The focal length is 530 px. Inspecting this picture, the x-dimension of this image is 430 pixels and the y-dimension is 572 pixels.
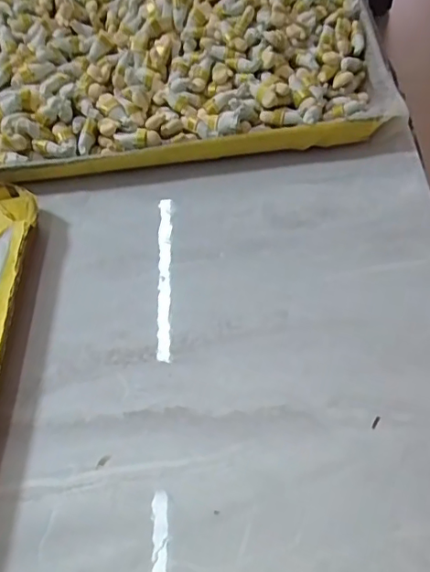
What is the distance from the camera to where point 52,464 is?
7.07 inches

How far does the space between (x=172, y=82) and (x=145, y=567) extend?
0.716 feet

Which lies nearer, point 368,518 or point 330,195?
point 368,518

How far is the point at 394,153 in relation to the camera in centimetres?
25.3

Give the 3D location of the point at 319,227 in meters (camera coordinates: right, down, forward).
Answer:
(0.045, -0.025, 0.233)

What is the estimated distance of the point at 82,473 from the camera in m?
0.177

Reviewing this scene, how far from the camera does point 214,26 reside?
0.925 ft

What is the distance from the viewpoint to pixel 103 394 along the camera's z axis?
0.194m

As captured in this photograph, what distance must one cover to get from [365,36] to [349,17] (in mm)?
15

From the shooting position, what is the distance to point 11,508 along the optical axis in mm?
171

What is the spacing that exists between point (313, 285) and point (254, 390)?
5.2 centimetres

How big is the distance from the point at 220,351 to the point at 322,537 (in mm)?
75

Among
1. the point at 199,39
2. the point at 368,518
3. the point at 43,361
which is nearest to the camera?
the point at 368,518

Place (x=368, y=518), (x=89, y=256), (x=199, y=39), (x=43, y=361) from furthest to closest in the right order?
(x=199, y=39) → (x=89, y=256) → (x=43, y=361) → (x=368, y=518)

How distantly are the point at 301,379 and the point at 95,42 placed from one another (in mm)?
210

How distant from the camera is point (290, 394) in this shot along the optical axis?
18.9cm

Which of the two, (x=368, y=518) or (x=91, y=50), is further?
(x=91, y=50)

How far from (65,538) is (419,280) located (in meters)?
0.164

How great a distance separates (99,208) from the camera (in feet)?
0.817

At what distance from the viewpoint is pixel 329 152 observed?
255mm

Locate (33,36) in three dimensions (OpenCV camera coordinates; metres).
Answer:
(-0.095, -0.129, 0.288)

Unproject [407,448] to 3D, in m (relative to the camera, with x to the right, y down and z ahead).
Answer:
(0.065, 0.055, 0.174)

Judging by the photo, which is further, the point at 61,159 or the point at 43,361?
the point at 61,159
